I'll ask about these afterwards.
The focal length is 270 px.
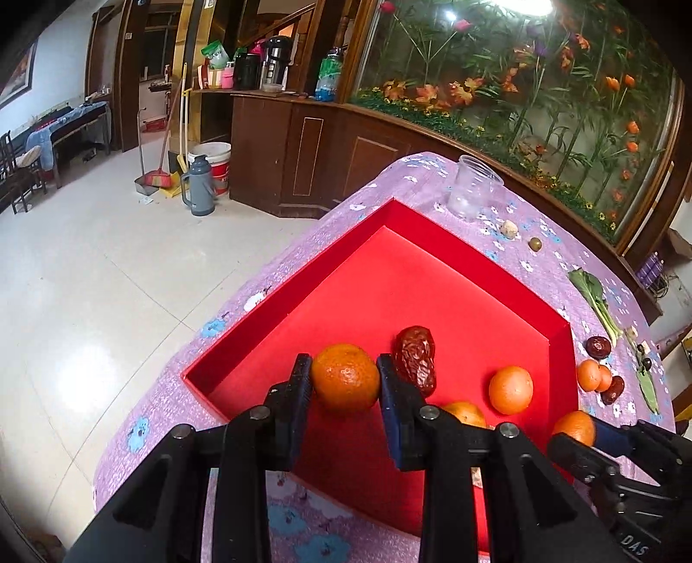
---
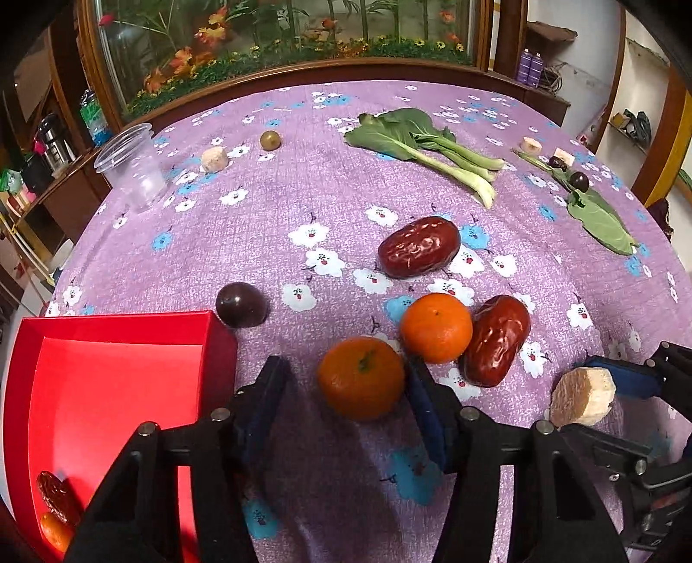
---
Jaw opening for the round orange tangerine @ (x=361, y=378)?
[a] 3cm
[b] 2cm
a
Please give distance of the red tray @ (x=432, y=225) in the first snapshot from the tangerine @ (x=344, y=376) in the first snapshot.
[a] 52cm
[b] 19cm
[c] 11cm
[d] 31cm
b
